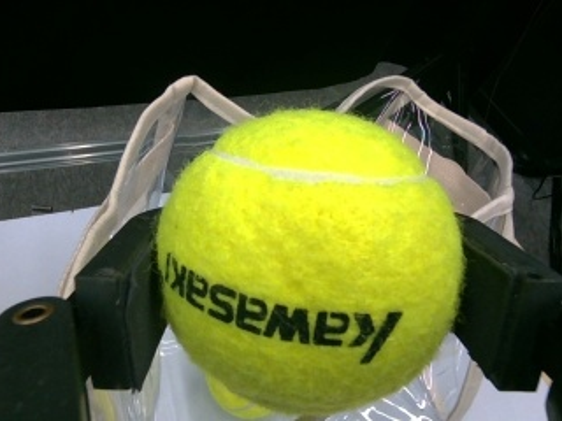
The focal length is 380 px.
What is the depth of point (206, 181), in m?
0.071
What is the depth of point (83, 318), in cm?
6.9
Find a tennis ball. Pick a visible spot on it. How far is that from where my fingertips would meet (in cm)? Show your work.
Where the fingertips would meet: at (298, 232), depth ≈ 11.2 cm
Tennis ball: at (311, 265), depth ≈ 6.2 cm
Forward = object depth - fingertip depth = 6.2 - 11.2 = -5.0 cm
Right of the fingertips ≈ -0.2 cm
Down from the fingertips ≈ 0.3 cm
Distance = √(forward² + right² + down²) = √((-5.0)² + (-0.2)² + 0.3²) = 5.0 cm
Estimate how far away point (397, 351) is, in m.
0.067
